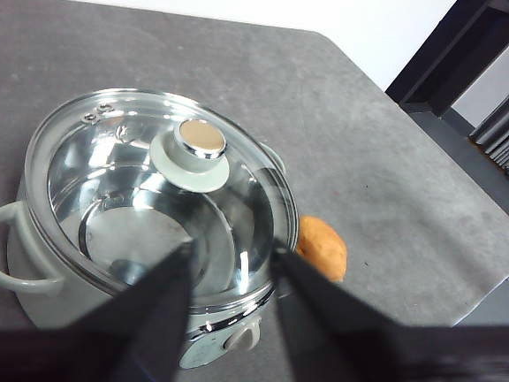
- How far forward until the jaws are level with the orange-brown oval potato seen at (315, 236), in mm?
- 305 mm.
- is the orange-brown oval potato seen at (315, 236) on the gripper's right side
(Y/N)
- Y.
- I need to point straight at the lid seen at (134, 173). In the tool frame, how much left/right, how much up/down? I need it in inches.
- Left 4.1 in, down 3.3 in.
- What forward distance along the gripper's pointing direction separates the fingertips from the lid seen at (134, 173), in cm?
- 28.8 cm.
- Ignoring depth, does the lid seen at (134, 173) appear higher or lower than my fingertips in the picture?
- Higher.
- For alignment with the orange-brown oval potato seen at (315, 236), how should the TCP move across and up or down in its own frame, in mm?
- Right 99 mm, down 169 mm.
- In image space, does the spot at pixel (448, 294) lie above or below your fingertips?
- Below.
